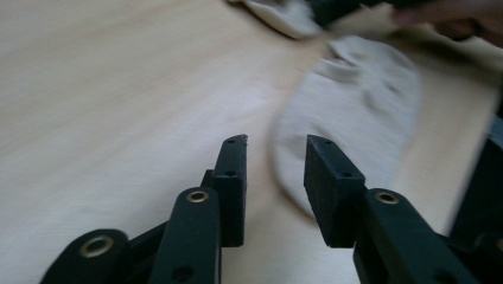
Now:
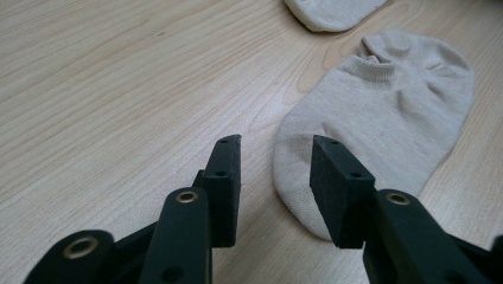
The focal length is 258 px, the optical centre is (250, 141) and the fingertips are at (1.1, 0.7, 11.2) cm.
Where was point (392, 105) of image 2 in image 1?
[361, 103]
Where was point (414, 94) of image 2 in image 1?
[377, 92]
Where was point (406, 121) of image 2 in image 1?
[374, 116]
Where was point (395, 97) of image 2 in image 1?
[363, 96]
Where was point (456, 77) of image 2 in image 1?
[406, 77]
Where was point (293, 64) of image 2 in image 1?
[270, 63]
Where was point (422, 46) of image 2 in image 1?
[378, 51]
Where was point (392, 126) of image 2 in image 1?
[364, 121]
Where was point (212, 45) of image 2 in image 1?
[195, 38]
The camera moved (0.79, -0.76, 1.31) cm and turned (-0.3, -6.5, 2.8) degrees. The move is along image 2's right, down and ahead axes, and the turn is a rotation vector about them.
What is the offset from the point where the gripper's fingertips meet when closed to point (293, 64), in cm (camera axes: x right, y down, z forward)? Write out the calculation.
In image 1: (270, 63)
Lens distortion: small
With the camera's turn undone = (270, 63) rotated by (0.3, 6.5, -2.8) degrees = (296, 59)
Parallax in y = 59 - 64 = -5 px, too small to triangulate
Depth by eye ≈ 18.4 cm
Right of the camera = (x - centre x) × depth / focal length = (293 - 250) × 18.4 / 258 = 3.1 cm
Down from the camera = (y - centre y) × depth / focal length = (64 - 141) × 18.4 / 258 = -5.5 cm
Offset = (right, down, depth) - fingertips = (3.1, -5.5, 18.4) - (1.1, 0.7, 11.2) = (2.0, -6.2, 7.2) cm
Between the fingers? no
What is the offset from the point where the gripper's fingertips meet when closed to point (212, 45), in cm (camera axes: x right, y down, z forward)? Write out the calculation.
In image 1: (195, 38)
Lens distortion: small
With the camera's turn undone = (195, 38) rotated by (0.3, 6.5, -2.8) degrees = (220, 40)
Parallax in x = 220 - 212 = 8 px, too small to triangulate
Depth by eye ≈ 18.9 cm
Right of the camera = (x - centre x) × depth / focal length = (212 - 250) × 18.9 / 258 = -2.8 cm
Down from the camera = (y - centre y) × depth / focal length = (45 - 141) × 18.9 / 258 = -7.0 cm
Offset = (right, down, depth) - fingertips = (-2.8, -7.0, 18.9) - (1.1, 0.7, 11.2) = (-3.9, -7.7, 7.7) cm
Between the fingers? no
